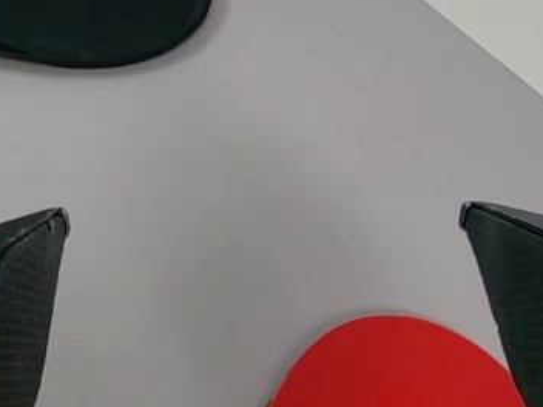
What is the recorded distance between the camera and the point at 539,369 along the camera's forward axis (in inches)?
3.45

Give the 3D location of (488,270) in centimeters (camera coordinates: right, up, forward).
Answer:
(3.5, -1.1, 10.4)

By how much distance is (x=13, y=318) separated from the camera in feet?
0.246

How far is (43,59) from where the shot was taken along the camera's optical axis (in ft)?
1.189

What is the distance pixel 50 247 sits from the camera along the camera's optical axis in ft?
0.309

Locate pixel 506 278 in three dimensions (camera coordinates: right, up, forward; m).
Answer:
(0.035, -0.011, 0.097)

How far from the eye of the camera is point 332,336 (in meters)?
0.307

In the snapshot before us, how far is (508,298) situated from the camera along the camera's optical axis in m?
0.097

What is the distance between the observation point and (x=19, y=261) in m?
0.078

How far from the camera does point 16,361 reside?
3.02 inches

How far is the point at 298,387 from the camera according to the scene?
0.290 m
